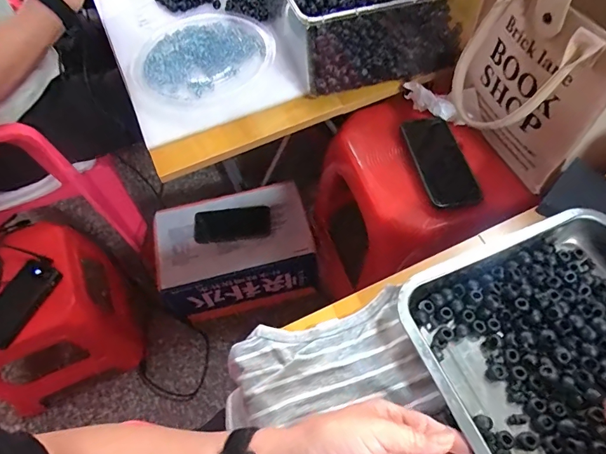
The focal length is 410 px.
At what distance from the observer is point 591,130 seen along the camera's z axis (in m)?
0.482

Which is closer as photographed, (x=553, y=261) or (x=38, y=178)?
(x=553, y=261)

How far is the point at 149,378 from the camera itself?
93.8 centimetres

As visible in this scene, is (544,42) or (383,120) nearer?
(544,42)

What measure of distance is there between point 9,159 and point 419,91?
69.9 cm

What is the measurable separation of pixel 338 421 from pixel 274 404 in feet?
0.350

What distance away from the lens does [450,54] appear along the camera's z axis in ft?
2.135

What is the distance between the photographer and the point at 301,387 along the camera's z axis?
391 mm

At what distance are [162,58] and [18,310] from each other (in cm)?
50.9

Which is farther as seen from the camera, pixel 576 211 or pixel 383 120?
pixel 383 120

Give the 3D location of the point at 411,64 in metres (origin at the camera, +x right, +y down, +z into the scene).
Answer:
(0.172, -0.258, 0.657)

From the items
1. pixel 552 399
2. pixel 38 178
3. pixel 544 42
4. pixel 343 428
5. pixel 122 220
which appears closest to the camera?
pixel 343 428

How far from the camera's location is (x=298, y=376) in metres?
0.395

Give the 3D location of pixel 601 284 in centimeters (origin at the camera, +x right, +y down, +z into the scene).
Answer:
(30.5, 5.9, 41.9)

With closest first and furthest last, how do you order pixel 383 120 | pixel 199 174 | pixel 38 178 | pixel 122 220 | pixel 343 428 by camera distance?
pixel 343 428 < pixel 383 120 < pixel 38 178 < pixel 122 220 < pixel 199 174

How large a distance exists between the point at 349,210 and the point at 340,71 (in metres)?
0.402

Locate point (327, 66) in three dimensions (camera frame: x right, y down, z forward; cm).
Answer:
(3.6, -24.1, 62.1)

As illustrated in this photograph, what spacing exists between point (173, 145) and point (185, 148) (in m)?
0.018

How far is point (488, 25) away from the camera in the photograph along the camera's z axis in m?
0.529

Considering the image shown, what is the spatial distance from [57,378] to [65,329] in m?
0.190

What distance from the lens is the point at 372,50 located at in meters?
0.630

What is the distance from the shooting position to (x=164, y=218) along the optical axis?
89.0 centimetres

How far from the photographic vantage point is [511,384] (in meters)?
0.376
